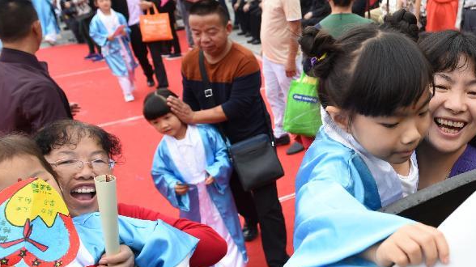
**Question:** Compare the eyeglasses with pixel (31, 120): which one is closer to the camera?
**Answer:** eyeglasses

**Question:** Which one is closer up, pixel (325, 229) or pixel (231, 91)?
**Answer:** pixel (325, 229)

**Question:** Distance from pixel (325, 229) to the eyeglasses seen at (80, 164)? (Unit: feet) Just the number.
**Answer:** 2.0

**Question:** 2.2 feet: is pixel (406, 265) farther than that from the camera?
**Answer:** Yep

